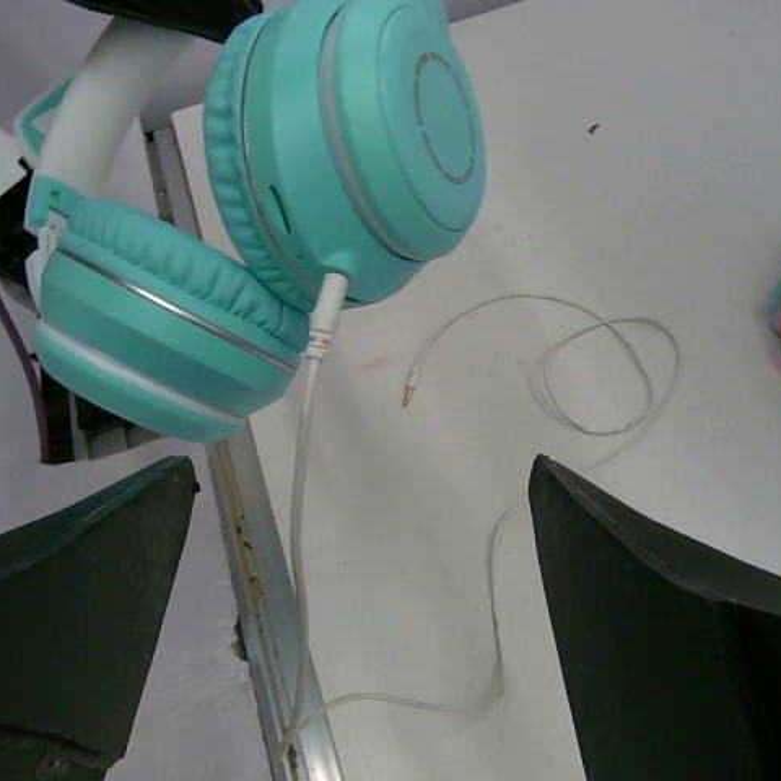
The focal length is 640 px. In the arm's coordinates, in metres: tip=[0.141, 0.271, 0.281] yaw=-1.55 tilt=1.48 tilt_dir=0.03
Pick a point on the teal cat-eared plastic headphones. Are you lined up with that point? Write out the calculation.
Teal cat-eared plastic headphones: at (345, 145)
Going straight down, the gripper lands at: (428, 683)
Gap right in the image ≈ 0.001 m
Gap up in the image ≈ 0.063 m
Image right, in the arm's axes = (cos(yaw), sin(yaw)) = (cos(-1.55), sin(-1.55)) = (0.021, -1.000)
Image up, in the arm's axes = (-sin(yaw), cos(yaw)) = (1.000, 0.021)
Move = gap right × image right + gap up × image up = 0.001 × (0.021, -1.000) + 0.063 × (1.000, 0.021) = (0.063, 0.000) m
Goal = tip + move = (0.141, 0.271) + (0.063, 0.000) = (0.204, 0.271) m
Length of the move = √(0.063² + 0.000²) = 0.063 m
Lined up (within 0.02 m)? 0.063 ≥ 0.02, so no
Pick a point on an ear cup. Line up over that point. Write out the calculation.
Ear cup: at (157, 326)
Going straight down, the gripper lands at: (428, 683)
Gap right in the image ≈ -0.057 m
Gap up in the image ≈ 0.045 m
Image right, in the arm's axes = (cos(yaw), sin(yaw)) = (cos(-1.55), sin(-1.55)) = (0.021, -1.000)
Image up, in the arm's axes = (-sin(yaw), cos(yaw)) = (1.000, 0.021)
Move = gap right × image right + gap up × image up = -0.057 × (0.021, -1.000) + 0.045 × (1.000, 0.021) = (0.044, 0.058) m
Goal = tip + move = (0.141, 0.271) + (0.044, 0.058) = (0.185, 0.329) m
Length of the move = √(0.044² + 0.058²) = 0.073 m
Already lined up (within 0.02 m)? 0.073 ≥ 0.02, so no
